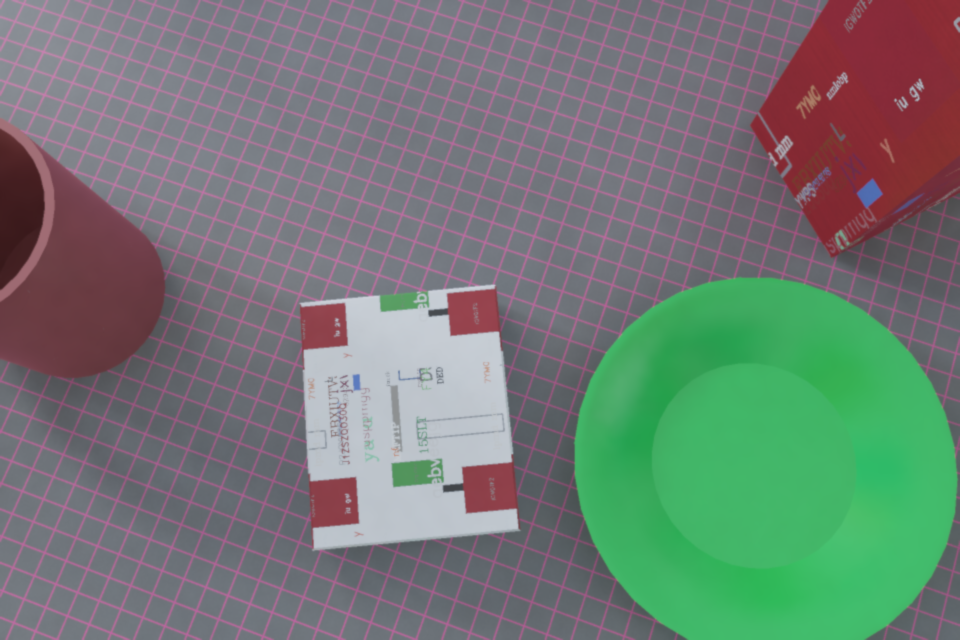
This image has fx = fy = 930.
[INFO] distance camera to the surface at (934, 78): 10.8 inches.
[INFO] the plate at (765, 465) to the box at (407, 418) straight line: 5.6 inches.
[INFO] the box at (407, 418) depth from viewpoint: 13.6 inches.
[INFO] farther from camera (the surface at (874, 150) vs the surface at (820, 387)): The surface at (820, 387).
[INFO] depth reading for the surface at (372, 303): 14.0 inches.
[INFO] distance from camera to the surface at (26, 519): 14.5 inches.
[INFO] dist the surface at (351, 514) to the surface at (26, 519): 5.4 inches.
